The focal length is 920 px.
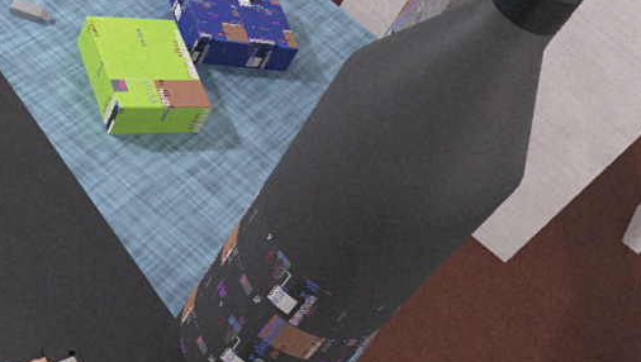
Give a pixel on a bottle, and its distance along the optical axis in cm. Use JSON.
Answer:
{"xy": [366, 204], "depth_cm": 37.0}

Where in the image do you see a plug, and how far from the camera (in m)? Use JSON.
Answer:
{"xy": [28, 10], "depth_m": 0.648}

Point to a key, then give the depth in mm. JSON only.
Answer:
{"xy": [48, 357], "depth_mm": 493}

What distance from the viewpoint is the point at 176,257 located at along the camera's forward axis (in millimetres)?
581

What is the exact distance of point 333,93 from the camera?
37.7cm

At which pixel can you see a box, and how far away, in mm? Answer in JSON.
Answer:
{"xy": [142, 76], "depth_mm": 628}

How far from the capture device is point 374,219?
37.3 centimetres

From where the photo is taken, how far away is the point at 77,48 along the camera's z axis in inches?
25.87

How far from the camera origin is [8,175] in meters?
0.559

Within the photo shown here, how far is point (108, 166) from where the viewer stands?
1.974 feet
